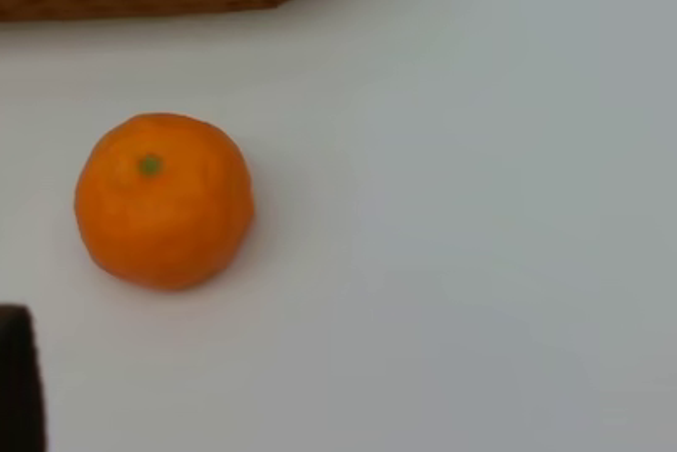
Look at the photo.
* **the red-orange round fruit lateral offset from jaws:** left by 93 mm
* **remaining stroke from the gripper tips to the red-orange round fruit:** 267 mm
